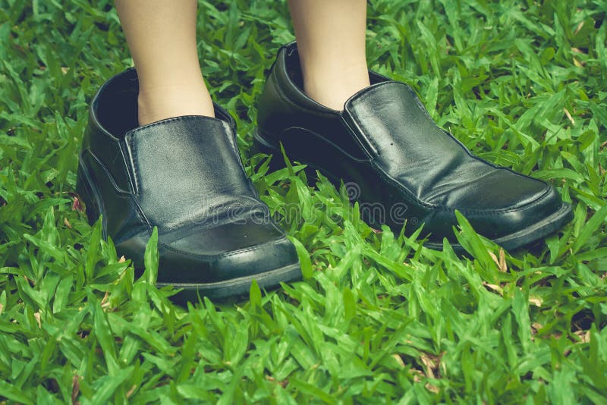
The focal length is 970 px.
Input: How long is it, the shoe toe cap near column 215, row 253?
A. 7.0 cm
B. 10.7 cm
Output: B. 10.7 cm
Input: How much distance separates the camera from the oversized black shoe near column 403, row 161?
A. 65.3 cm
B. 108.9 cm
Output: A. 65.3 cm
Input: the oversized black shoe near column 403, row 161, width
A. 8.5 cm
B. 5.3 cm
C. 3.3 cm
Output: A. 8.5 cm
